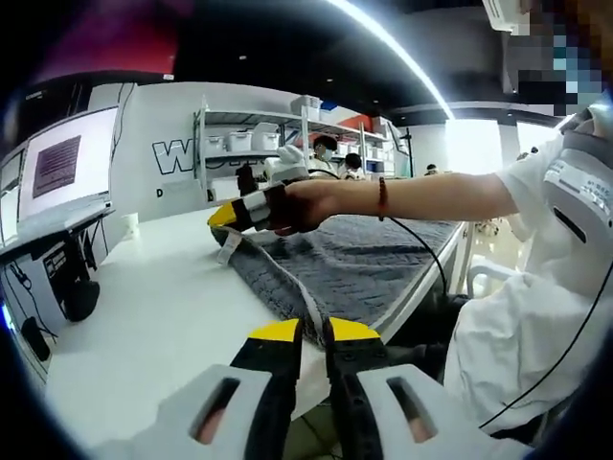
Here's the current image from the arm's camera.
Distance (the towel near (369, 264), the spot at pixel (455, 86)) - 4.91m
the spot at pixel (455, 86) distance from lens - 2.60m
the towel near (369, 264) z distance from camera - 0.27m
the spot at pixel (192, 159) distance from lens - 2.35m
